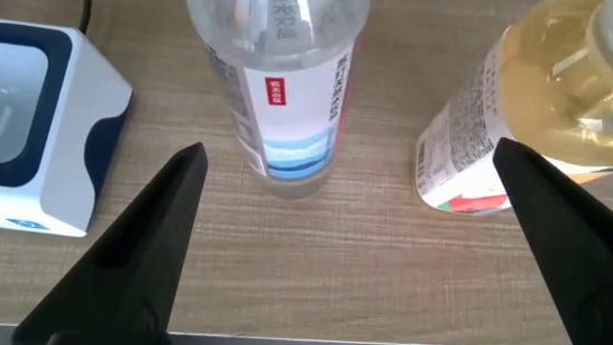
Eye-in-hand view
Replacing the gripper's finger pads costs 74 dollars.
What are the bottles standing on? The bottles are standing on a brown wood-grain surface.
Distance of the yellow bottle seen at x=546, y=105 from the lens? About 4.6 inches.
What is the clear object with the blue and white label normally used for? It is a bottle, normally used for holding something to drink.
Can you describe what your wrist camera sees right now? I see a brown wood-grain surface with a clear bottle near the top middle and a bottle of yellowish liquid on the right. A white and dark blue device sits at the left edge. My two black gripper fingers reach in from the lower corners.
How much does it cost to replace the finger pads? Replacing the finger pads costs 74 dollars.
